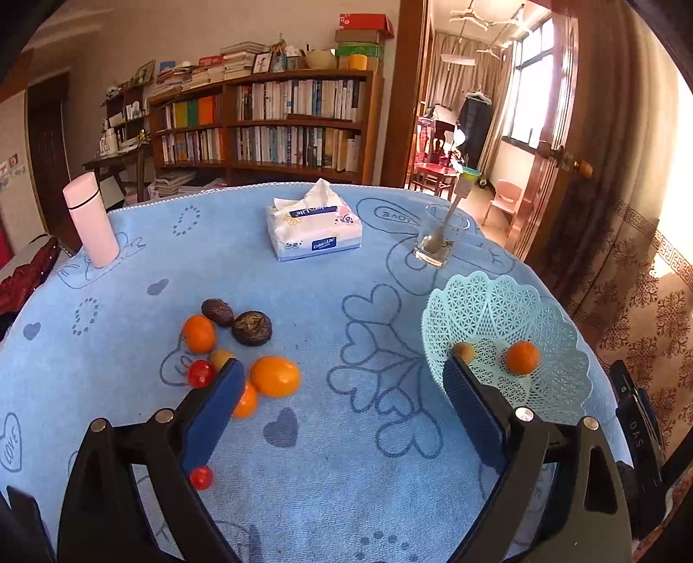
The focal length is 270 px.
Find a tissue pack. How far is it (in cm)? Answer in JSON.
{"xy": [314, 225], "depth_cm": 35.7}
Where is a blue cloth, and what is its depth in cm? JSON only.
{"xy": [362, 466], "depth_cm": 18.1}
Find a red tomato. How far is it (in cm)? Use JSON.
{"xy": [200, 372], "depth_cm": 20.6}
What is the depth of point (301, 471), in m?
0.173
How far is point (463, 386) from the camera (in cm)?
8.9
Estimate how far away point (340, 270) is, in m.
0.356
